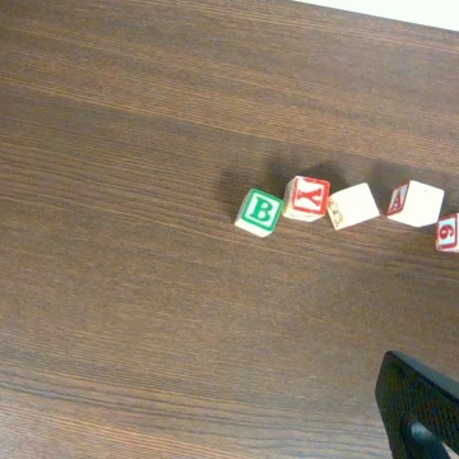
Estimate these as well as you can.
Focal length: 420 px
> can u tell if the pale block near 351,203 is left or right of gripper
right
> The red-lettered cube near 306,190 — how far ahead of the fingertips along the approach axis (centimetres)? Number only.
26.1
> How far ahead along the tool axis is the pale block near 351,203 from the TCP (centimetres)? Number only.
25.6
> Does the red-lettered cube near 306,190 lie left or right of the jaws?
right
